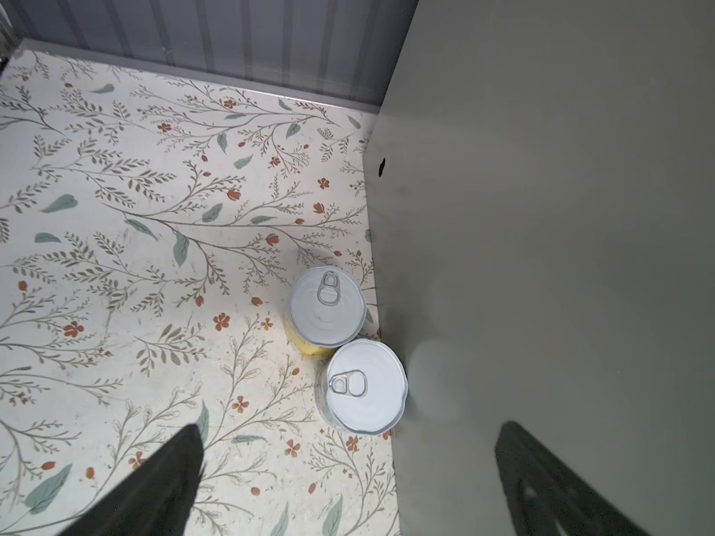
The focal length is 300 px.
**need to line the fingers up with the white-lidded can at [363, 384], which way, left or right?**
right

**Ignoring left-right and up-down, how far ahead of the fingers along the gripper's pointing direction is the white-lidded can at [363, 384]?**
0.131 m

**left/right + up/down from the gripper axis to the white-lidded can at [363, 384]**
right by 0.014 m / down by 0.114 m

